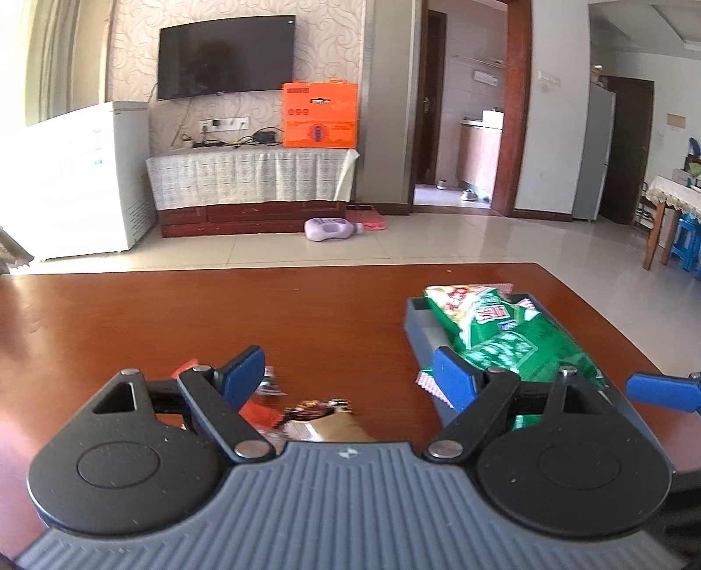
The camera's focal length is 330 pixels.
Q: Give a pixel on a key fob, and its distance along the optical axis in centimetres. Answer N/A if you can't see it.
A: N/A
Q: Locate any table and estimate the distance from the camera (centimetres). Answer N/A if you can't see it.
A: (175, 316), 38 centimeters
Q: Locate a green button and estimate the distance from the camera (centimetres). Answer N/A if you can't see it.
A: N/A
